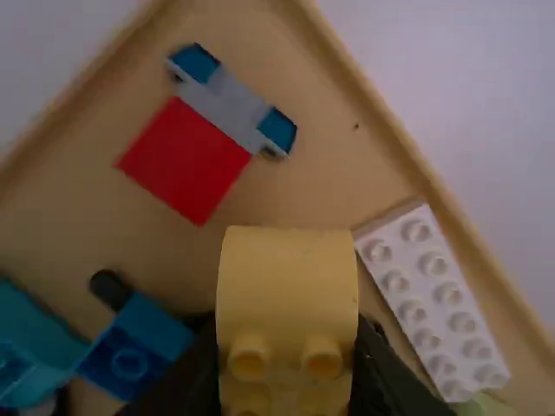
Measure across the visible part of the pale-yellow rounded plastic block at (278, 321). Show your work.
Real size ~ 3.2 cm
Edges: (217, 321), (357, 321)
Size in pixels = 357 - 217 = 140 px
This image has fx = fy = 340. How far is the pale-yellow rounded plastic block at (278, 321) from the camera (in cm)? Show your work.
Depth = focal length * real size / size in pixels = 340 * 3.2 / 140 = 7.8 cm
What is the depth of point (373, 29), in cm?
11.4
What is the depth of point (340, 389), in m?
0.079
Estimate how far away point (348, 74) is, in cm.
11.6
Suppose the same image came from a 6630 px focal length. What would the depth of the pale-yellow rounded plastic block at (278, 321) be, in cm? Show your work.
Depth = focal length * real size / size in pixels = 6630 * 3.2 / 140 = 151.5 cm
